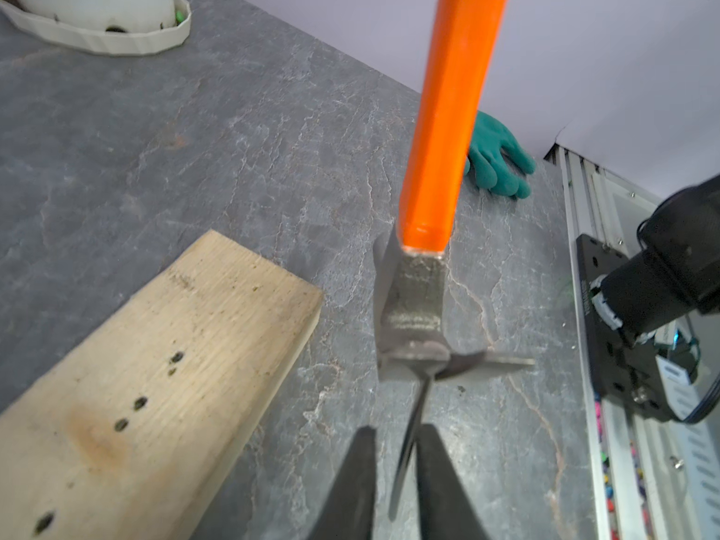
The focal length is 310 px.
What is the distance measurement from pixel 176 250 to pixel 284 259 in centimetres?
7.2

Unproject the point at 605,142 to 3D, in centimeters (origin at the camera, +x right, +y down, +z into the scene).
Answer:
(40.5, -19.7, 47.7)

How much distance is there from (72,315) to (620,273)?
41.8 centimetres

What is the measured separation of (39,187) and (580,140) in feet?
2.148

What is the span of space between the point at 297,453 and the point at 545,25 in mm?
552

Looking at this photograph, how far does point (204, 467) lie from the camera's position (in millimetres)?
137

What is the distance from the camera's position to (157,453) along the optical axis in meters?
0.136

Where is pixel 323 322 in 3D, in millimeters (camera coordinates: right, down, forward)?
(-25, 35, 228)

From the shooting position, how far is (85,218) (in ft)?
0.757

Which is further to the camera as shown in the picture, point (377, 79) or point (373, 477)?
point (377, 79)

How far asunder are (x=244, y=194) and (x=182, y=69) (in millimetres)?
182

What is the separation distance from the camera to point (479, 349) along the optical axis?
0.245 meters

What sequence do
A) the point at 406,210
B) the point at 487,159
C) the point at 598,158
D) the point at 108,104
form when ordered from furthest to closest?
1. the point at 598,158
2. the point at 487,159
3. the point at 108,104
4. the point at 406,210

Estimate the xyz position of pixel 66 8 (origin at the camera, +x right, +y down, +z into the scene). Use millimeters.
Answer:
(-267, -225, 314)

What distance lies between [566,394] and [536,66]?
1.446 feet

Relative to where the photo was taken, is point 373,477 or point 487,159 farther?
point 487,159

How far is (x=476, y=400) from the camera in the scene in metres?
0.221

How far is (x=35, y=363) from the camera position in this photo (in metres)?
0.180

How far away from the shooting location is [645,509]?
20.5 centimetres

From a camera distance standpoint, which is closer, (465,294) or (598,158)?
(465,294)

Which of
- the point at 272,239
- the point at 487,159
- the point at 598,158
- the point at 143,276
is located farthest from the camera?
the point at 598,158

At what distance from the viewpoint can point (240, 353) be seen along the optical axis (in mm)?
165

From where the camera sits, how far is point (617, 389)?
0.813ft
